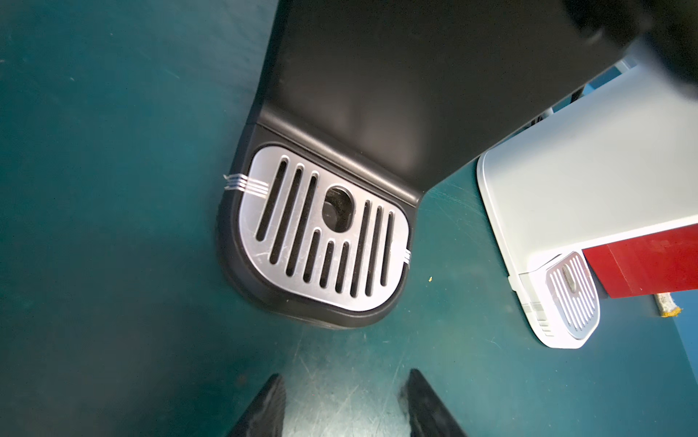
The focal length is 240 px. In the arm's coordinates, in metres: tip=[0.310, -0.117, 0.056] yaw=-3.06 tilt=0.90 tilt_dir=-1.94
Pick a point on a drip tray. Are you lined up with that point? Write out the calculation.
Drip tray: at (323, 235)
Where the gripper would land if lowered vertically: (308, 347)
Error right in the image ≈ 0.000 m
Error up in the image ≈ 0.054 m
Image right, in the arm's axes = (cos(yaw), sin(yaw)) = (cos(-3.06), sin(-3.06)) = (-0.997, -0.082)
Image up, in the arm's axes = (-sin(yaw), cos(yaw)) = (0.082, -0.997)
Move = error right · image right + error up · image up = 0.000 · (-0.997, -0.082) + 0.054 · (0.082, -0.997) = (0.004, -0.054) m
Goal = tip + move = (0.310, -0.117) + (0.004, -0.054) = (0.314, -0.171) m
Distance to move = √(0.004² + (-0.054)²) = 0.054 m
Lined up (within 0.02 m)? 0.054 ≥ 0.02, so no
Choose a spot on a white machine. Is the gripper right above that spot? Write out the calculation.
White machine: at (592, 179)
Where the gripper would land if lowered vertically: (308, 347)
Error right in the image ≈ 0.173 m
Error up in the image ≈ 0.097 m
Image right, in the arm's axes = (cos(yaw), sin(yaw)) = (cos(-3.06), sin(-3.06)) = (-0.997, -0.082)
Image up, in the arm's axes = (-sin(yaw), cos(yaw)) = (0.082, -0.997)
Move = error right · image right + error up · image up = 0.173 · (-0.997, -0.082) + 0.097 · (0.082, -0.997) = (-0.165, -0.111) m
Goal = tip + move = (0.310, -0.117) + (-0.165, -0.111) = (0.145, -0.228) m
Distance to move = √((-0.165)² + (-0.111)²) = 0.199 m
Lined up (within 0.02 m)? 0.199 ≥ 0.02, so no
